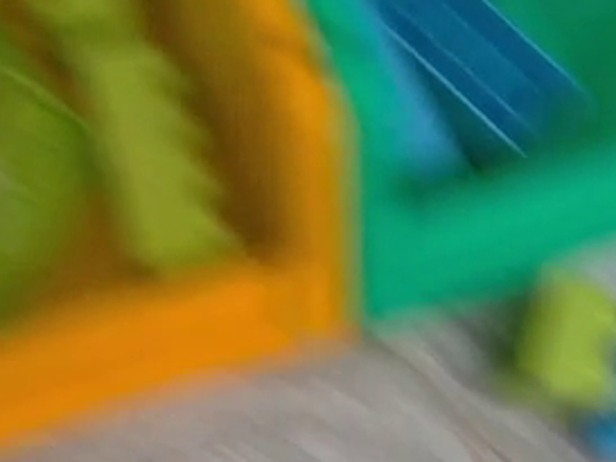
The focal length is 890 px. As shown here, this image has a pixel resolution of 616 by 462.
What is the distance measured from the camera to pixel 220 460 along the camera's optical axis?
24.1cm

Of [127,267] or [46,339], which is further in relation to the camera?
[127,267]

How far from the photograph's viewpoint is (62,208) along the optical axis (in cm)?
23.5

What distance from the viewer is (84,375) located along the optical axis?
20.5 centimetres

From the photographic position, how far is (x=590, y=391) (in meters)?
0.237

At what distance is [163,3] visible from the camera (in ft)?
0.856

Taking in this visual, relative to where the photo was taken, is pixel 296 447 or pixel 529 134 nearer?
pixel 296 447

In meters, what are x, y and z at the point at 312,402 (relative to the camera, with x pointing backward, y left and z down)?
(-0.252, -0.001, 0.049)

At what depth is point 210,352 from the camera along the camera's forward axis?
0.707 ft

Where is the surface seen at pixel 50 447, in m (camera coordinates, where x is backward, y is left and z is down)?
(-0.234, 0.070, 0.059)

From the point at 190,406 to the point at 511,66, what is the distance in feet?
0.447

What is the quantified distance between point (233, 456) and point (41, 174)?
0.094 meters

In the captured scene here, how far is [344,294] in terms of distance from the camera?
0.221 meters

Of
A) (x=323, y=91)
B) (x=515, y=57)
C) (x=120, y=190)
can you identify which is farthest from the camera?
(x=515, y=57)

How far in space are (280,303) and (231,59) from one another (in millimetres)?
61

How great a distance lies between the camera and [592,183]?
239 millimetres

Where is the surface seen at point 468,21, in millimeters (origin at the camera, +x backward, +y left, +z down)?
(-273, -47, -62)

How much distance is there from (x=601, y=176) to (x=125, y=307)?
0.128 m

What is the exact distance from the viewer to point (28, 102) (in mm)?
239

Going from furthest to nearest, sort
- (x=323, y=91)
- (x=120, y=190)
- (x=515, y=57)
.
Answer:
(x=515, y=57)
(x=120, y=190)
(x=323, y=91)

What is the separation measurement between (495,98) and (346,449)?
11.0cm

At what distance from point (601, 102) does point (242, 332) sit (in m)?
0.142

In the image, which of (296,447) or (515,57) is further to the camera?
(515,57)
